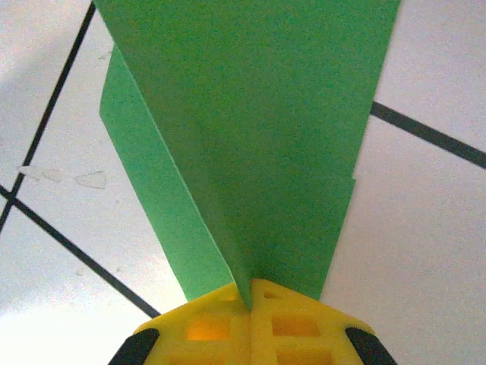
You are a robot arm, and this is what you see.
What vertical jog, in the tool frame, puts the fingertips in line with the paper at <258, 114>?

Shift 0.050 m up.

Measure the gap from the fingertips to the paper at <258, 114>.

The paper at <258, 114> is 0.057 m away.

